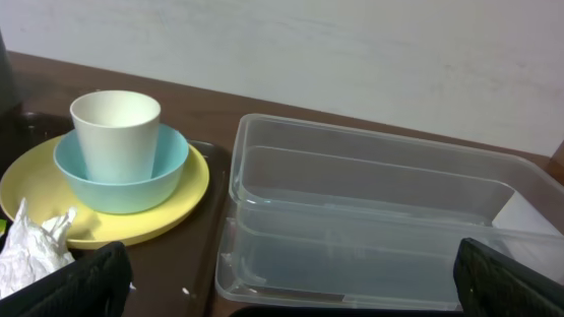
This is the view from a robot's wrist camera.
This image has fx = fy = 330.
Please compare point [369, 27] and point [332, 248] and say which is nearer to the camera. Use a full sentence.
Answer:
Of point [369, 27] and point [332, 248], the camera is closer to point [332, 248].
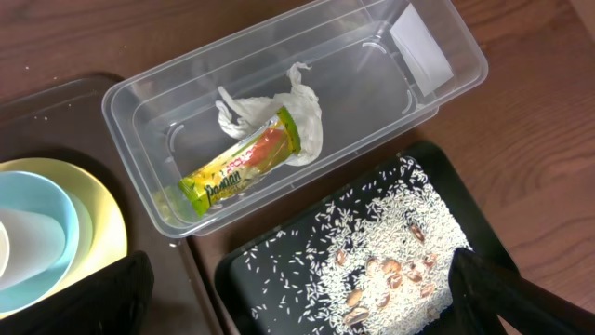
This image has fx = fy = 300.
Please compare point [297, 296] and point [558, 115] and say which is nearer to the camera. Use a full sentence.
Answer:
Of point [297, 296] and point [558, 115], the camera is closer to point [297, 296].
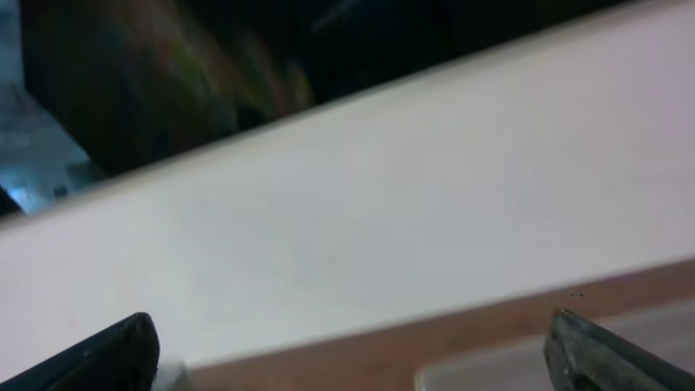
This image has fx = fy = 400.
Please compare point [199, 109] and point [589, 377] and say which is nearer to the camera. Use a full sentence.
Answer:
Of point [199, 109] and point [589, 377], the camera is closer to point [589, 377].
